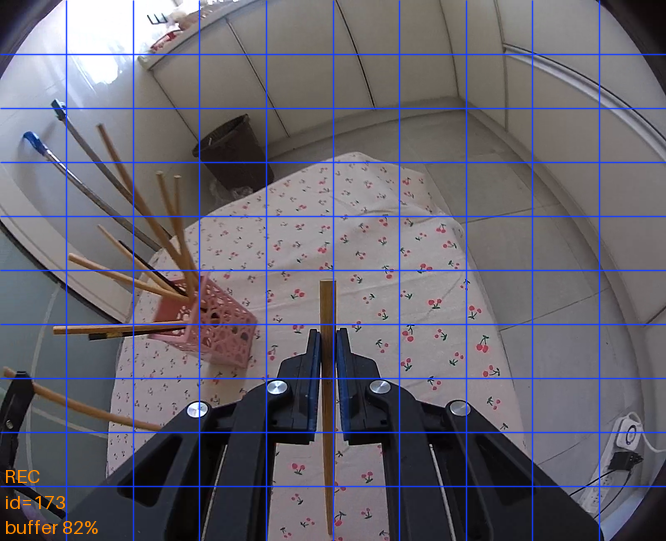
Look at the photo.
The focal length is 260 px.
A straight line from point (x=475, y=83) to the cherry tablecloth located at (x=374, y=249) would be 921 millimetres long.
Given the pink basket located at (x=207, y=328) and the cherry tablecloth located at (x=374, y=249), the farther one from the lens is the cherry tablecloth.
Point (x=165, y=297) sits 249 millimetres from the camera.
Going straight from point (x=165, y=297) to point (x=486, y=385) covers 341 millimetres.
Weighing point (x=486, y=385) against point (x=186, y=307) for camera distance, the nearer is point (x=486, y=385).
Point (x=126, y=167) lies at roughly 589 millimetres from the camera.
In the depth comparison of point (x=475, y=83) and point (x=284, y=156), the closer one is point (x=475, y=83).
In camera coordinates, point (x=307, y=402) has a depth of 73 millimetres.
